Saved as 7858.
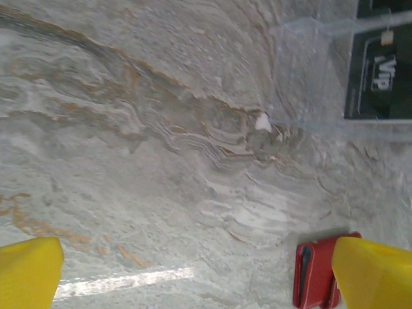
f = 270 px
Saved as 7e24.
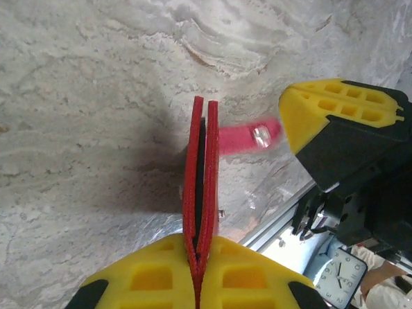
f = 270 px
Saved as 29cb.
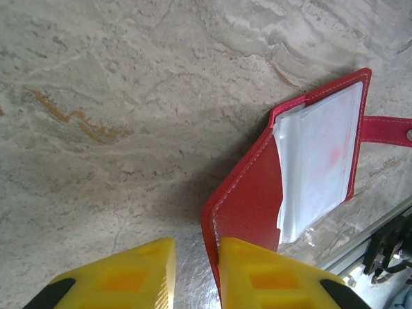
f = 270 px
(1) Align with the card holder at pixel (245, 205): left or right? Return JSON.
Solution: {"value": "right"}
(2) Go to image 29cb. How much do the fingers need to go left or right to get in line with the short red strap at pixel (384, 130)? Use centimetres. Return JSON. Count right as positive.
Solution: {"right_cm": 13.1}
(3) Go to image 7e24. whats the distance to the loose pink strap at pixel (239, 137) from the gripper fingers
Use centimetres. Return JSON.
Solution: {"value_cm": 10.2}
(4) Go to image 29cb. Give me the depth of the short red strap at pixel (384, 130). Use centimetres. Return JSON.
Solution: {"value_cm": 18.8}
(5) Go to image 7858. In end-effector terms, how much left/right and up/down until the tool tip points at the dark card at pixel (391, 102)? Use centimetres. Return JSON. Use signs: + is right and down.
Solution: {"right_cm": 16.6, "down_cm": -0.9}
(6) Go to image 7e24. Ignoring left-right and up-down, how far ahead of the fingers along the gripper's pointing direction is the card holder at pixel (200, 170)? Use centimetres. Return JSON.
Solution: {"value_cm": 0.8}
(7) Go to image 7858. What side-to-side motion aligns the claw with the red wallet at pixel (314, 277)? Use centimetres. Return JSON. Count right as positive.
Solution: {"right_cm": 12.9}
